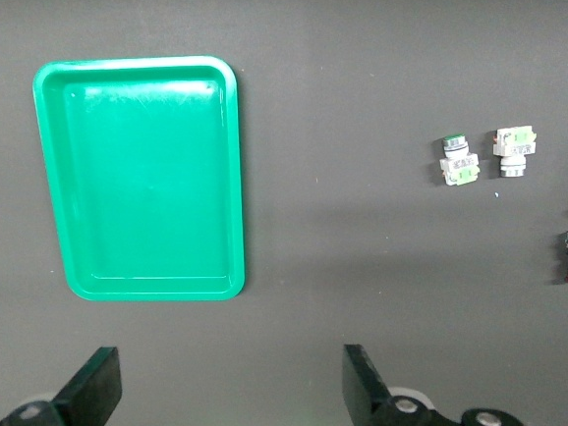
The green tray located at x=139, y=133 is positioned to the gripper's left.
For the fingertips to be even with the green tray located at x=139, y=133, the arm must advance 37.3 centimeters.
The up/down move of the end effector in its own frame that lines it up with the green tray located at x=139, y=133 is 15.8 centimeters up.
